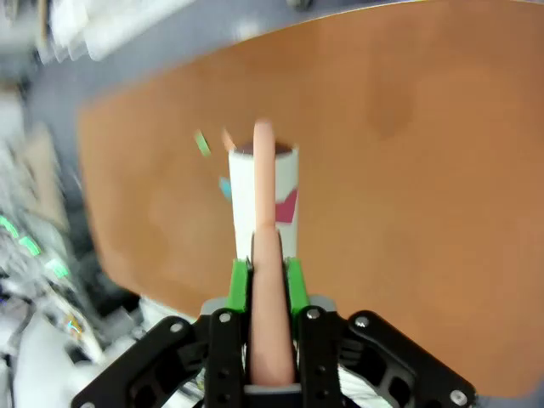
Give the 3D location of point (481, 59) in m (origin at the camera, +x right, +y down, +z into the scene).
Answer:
(0.245, -0.177, 0.268)

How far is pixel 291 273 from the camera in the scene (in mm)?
137

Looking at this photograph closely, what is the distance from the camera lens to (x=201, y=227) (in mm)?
589

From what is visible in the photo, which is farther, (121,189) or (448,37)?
(121,189)

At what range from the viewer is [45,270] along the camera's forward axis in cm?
148.4

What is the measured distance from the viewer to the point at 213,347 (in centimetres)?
9.5

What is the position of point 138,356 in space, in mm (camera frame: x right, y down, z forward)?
(-45, 49, 88)

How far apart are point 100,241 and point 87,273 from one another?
3.895ft

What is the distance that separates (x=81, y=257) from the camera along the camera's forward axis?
1.67m

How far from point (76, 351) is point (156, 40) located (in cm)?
252.6

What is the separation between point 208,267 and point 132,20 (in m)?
1.61

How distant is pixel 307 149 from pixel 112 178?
0.56m

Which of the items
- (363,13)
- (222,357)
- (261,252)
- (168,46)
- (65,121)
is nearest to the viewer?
(222,357)

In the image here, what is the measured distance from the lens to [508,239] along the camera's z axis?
30.8 cm

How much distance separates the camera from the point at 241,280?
0.13m

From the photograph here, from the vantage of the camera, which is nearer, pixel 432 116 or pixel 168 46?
pixel 432 116

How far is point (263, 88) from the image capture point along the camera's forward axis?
0.43m

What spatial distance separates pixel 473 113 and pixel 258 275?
32.4 centimetres

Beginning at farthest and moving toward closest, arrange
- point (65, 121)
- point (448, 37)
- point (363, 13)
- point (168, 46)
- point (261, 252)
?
point (65, 121), point (168, 46), point (363, 13), point (448, 37), point (261, 252)

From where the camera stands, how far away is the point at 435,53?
296mm

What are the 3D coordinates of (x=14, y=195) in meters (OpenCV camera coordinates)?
(-2.213, -0.129, 1.956)

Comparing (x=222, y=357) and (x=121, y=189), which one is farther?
(x=121, y=189)

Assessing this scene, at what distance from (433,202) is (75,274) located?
1931mm
